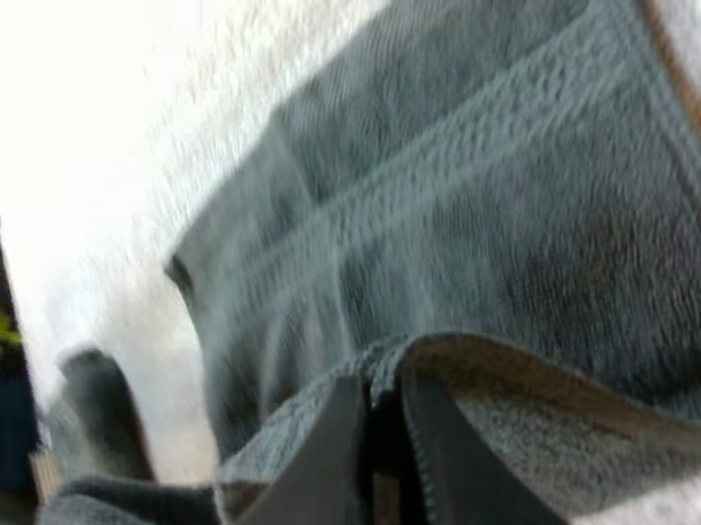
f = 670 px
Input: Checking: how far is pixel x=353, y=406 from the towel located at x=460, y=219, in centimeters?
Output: 13.6 centimeters
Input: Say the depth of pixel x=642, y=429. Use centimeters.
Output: 18.2 centimeters
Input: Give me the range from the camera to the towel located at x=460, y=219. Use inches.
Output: 8.8 inches
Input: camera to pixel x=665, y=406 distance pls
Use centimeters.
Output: 18.3 centimeters
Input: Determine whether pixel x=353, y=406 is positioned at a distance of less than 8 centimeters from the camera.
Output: No
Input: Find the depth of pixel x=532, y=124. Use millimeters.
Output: 198 millimeters
